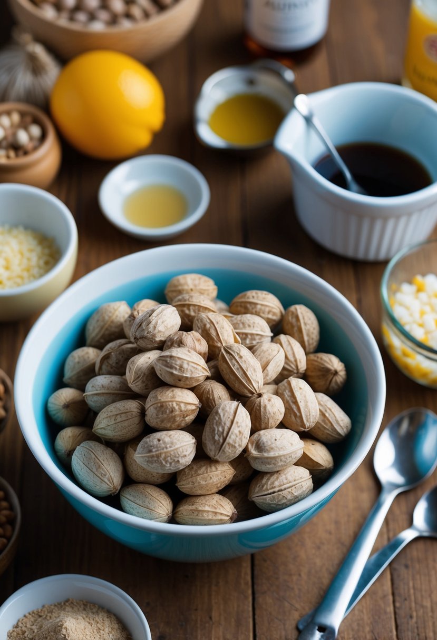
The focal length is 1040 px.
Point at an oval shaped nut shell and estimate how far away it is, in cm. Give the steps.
Position in the image: (205, 510)
Edges: (174, 511), (234, 509)
Span in the image = sqrt((234 - 174)^2 + (511 - 509)^2) = 60 px
Real span ≈ 3.1 cm
Depth = focal length * real span / span in the image = 1040 * 3.1 / 60 = 53.7 cm
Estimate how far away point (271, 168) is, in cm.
77.5
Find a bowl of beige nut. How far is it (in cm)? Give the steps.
Position in the image: (189, 392)
Edges: (17, 402), (384, 392)
Span in the image = sqrt((384 - 17)^2 + (402 - 392)^2) = 367 px
Real span ≈ 19.6 cm
Depth = focal length * real span / span in the image = 1040 * 19.6 / 367 = 55.5 cm
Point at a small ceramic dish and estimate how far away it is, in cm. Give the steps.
Position in the image: (150, 178)
Edges: (98, 196), (209, 190)
Span in the image = sqrt((209 - 98)^2 + (196 - 190)^2) = 111 px
Real span ≈ 8.0 cm
Depth = focal length * real span / span in the image = 1040 * 8.0 / 111 = 75.0 cm
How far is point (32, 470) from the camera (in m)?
0.626
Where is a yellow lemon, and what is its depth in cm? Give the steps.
Position in the image: (107, 104)
Edges: (56, 81), (159, 129)
Span in the image = sqrt((159 - 56)^2 + (129 - 81)^2) = 114 px
Real span ≈ 8.0 cm
Depth = focal length * real span / span in the image = 1040 * 8.0 / 114 = 73.0 cm
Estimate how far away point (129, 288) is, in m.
0.611
